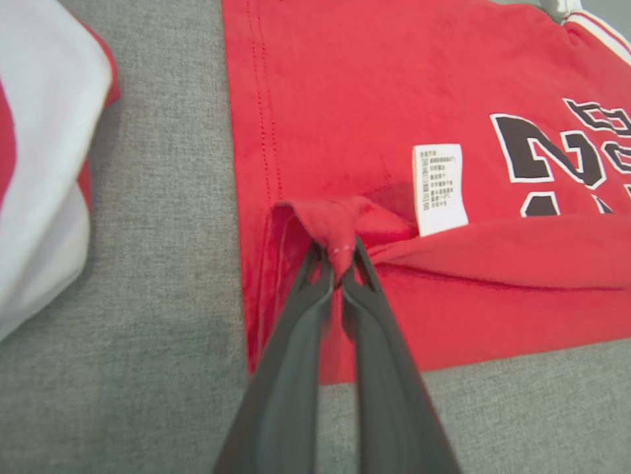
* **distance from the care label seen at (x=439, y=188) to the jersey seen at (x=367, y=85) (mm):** 72
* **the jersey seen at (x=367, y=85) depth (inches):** 6
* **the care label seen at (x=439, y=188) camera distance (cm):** 12
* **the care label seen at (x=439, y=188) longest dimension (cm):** 3
